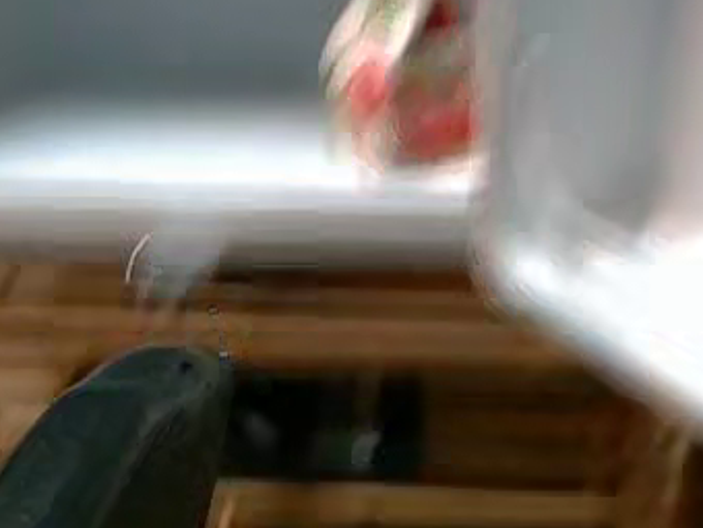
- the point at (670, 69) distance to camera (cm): 23
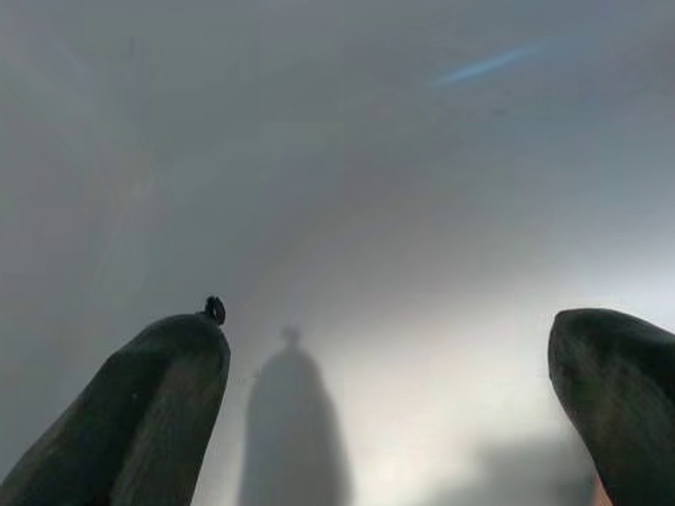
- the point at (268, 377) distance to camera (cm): 12
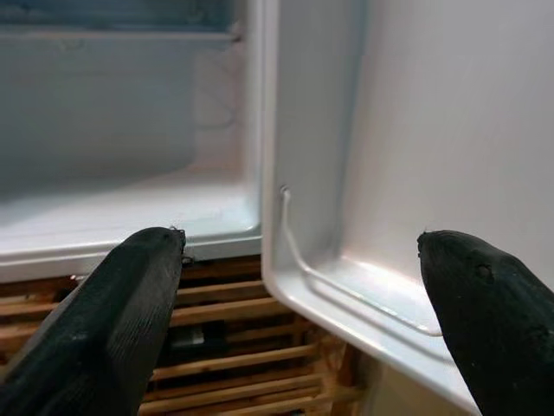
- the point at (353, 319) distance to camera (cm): 22
